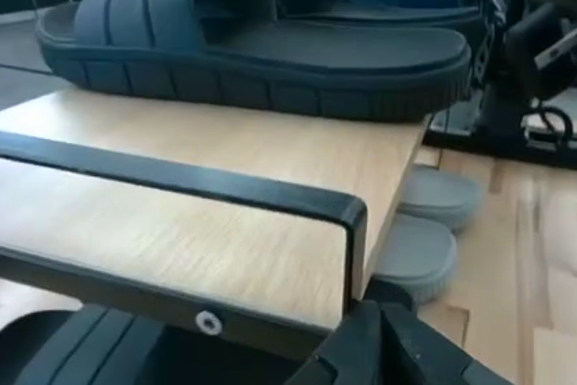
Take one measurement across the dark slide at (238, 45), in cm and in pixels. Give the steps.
Real size ≈ 24.3 cm
Endpoints: (38, 24), (468, 71)
Size in pixels = √((468 − 38)² + (71 − 24)²) = 433 px
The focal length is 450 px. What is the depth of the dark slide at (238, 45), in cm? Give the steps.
Depth = focal length × real size ÷ size in pixels = 450 × 24.3 ÷ 433 = 25.3 cm
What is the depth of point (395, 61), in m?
0.220
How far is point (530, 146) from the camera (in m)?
0.549
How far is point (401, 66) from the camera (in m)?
0.216
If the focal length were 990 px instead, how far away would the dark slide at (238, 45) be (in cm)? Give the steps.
Depth = focal length × real size ÷ size in pixels = 990 × 24.3 ÷ 433 = 55.6 cm
